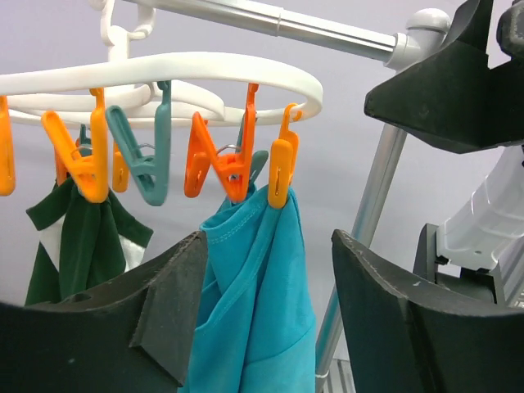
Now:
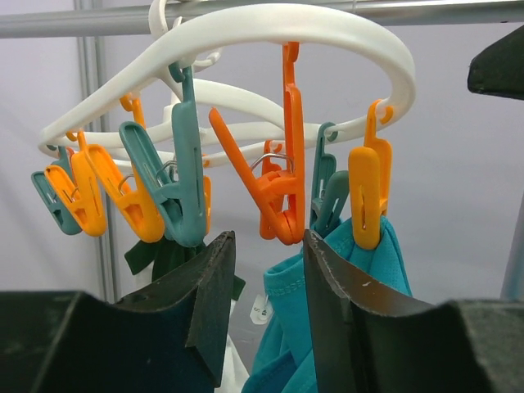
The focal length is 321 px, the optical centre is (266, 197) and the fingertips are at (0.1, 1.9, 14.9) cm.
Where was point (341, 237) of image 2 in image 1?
[258, 199]
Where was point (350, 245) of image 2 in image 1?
[264, 205]
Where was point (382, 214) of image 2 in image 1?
[289, 184]
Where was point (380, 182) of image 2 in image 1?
[290, 163]
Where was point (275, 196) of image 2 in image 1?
[229, 174]
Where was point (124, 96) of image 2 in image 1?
[100, 87]
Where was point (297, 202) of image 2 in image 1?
[243, 179]
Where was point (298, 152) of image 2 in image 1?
[248, 149]
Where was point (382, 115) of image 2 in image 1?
[294, 114]
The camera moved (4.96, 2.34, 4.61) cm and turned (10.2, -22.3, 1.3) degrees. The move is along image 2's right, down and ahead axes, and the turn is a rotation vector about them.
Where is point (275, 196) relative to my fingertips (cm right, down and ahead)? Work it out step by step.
Match in image 1: (229, 174)
Lens distortion: small
Without the rotation = (229, 174) rotated by (-10.2, 22.3, -1.3) degrees = (357, 232)
Disparity in x = 357 - 275 = 82 px
Pixels from centre = 357 - 266 = 91 px
Depth = (focal length * move right - pixels from centre * move ahead) / disparity = (321 * 4.96 - 91 * 4.61) / 82 = (1592.16 - 419.51) / 82 = 1172.65 / 82 = 14.3 cm
Right of the camera = (x - centre x) * depth / focal length = (275 - 266) * 14.3 / 321 = 0.4 cm
Down from the camera = (y - centre y) * depth / focal length = (196 - 197) * 14.3 / 321 = 0.0 cm
From the fingertips = (right, down, depth) - fingertips = (0.4, 0.0, 14.3) - (0.1, 1.9, 14.9) = (0.3, -1.9, -0.6) cm
Is that point where the fingertips would close? maybe
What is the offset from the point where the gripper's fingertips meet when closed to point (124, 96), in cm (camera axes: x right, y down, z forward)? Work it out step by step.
Match in image 1: (100, 87)
Lens distortion: small
Without the rotation = (100, 87) rotated by (-10.2, 22.3, -1.3) degrees = (240, 158)
Disparity in x = 240 - 124 = 116 px
Pixels from centre = 240 - 266 = -26 px
Depth = (focal length * move right - pixels from centre * move ahead) / disparity = (321 * 4.96 - (-26) * 4.61) / 116 = (1592.16 - (-119.86)) / 116 = 1712.02 / 116 = 14.8 cm
Right of the camera = (x - centre x) * depth / focal length = (124 - 266) * 14.8 / 321 = -6.5 cm
Down from the camera = (y - centre y) * depth / focal length = (96 - 197) * 14.8 / 321 = -4.7 cm
From the fingertips = (right, down, depth) - fingertips = (-6.5, -4.7, 14.8) - (0.1, 1.9, 14.9) = (-6.6, -6.6, -0.1) cm
Is that point where the fingertips would close? no
